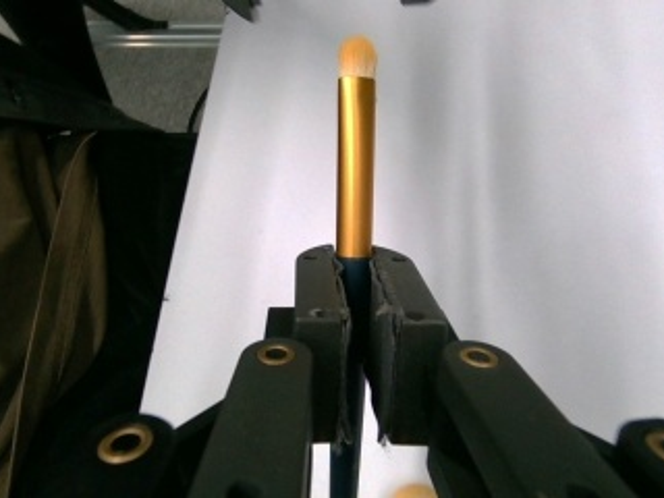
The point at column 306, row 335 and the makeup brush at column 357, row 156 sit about 1.3 inches from each other.
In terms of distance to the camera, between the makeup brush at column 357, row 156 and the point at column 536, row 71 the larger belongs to the point at column 536, row 71.
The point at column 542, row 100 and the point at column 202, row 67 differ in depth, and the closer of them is the point at column 542, row 100.
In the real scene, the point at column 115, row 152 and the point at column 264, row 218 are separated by 8.4 inches, point to point.
